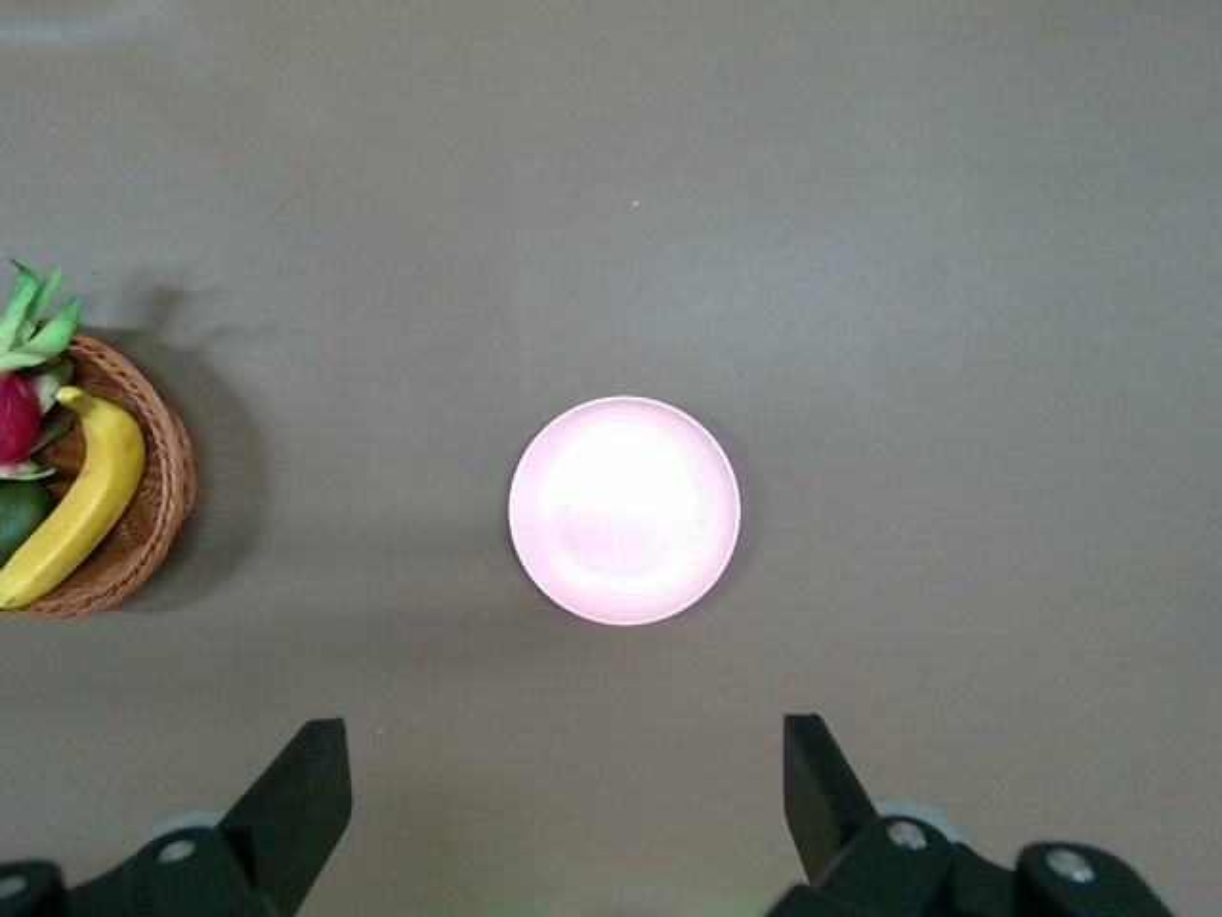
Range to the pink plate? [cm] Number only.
64.8
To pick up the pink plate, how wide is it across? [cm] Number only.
19.7
